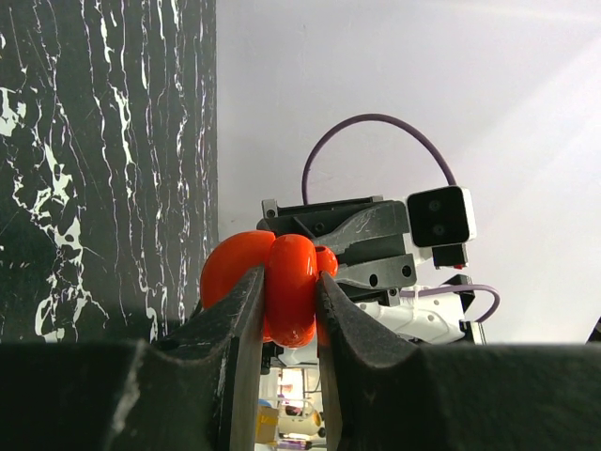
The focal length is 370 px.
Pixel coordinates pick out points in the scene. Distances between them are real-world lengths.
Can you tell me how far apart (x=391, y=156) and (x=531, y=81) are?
291 millimetres

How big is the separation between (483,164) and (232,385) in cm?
79.8

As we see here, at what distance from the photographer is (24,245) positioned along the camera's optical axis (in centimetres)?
19.1

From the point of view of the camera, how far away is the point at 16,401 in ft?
0.101

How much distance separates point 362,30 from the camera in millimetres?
664

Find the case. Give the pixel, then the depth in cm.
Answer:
(282,272), 13.7 cm

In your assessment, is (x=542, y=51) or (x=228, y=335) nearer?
(x=228, y=335)

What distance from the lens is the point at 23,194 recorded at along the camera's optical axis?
0.618 ft

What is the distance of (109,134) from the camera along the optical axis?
276 millimetres

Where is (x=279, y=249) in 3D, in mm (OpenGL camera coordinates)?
(-6, -8, -143)

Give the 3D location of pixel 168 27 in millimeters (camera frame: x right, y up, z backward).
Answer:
(-135, 216, -393)

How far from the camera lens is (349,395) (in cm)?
6.2

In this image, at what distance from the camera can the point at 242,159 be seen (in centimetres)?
74.8

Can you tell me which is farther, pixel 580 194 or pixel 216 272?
pixel 580 194

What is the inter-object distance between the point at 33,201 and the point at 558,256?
3.172 ft

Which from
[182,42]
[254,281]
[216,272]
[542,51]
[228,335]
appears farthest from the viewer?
[542,51]

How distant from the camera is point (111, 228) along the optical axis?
28.8cm

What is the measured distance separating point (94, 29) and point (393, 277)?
0.854 ft
